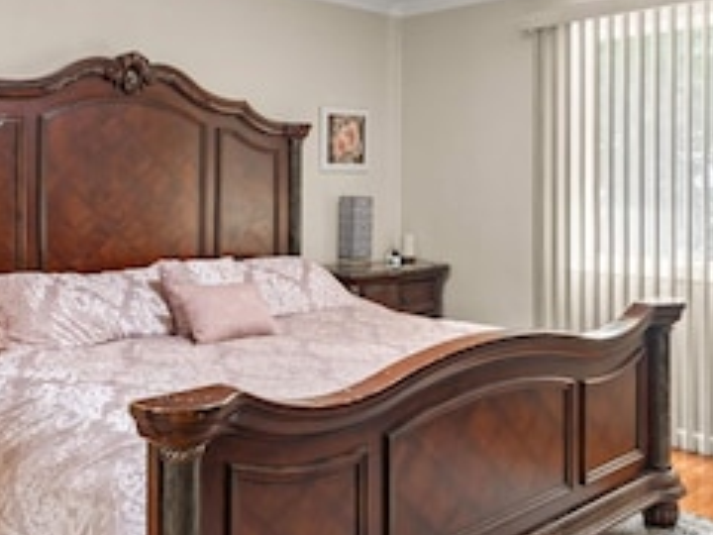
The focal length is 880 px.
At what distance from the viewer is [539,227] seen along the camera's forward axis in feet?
15.6

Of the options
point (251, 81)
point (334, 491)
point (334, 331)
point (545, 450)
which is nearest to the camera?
point (334, 491)

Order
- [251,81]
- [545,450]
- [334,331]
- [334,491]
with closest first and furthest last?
[334,491] → [545,450] → [334,331] → [251,81]

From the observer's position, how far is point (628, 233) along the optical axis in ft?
14.3

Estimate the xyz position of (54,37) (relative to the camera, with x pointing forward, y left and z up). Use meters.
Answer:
(4.04, 1.36, 1.06)

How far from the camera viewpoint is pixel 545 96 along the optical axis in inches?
184

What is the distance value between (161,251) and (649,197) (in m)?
2.41

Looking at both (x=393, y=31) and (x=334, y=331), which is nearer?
(x=334, y=331)

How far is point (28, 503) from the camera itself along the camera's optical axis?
7.23 feet

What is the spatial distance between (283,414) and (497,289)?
3200mm

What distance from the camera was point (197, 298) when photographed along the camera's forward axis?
371 centimetres

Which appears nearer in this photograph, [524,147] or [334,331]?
[334,331]

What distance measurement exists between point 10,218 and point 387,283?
1964 millimetres

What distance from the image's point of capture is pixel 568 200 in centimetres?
461

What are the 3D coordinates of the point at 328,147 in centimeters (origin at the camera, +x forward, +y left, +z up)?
(514, 15, 71)

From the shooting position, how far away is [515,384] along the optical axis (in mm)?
2689

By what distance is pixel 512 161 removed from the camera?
489 centimetres

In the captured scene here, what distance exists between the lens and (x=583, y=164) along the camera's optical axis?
452 centimetres

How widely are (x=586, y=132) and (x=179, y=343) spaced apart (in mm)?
2329

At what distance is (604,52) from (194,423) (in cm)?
335

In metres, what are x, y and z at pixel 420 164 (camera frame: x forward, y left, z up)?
(5.41, -0.41, 0.65)

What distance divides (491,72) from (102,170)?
2.21 meters

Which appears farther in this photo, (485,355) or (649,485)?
(649,485)
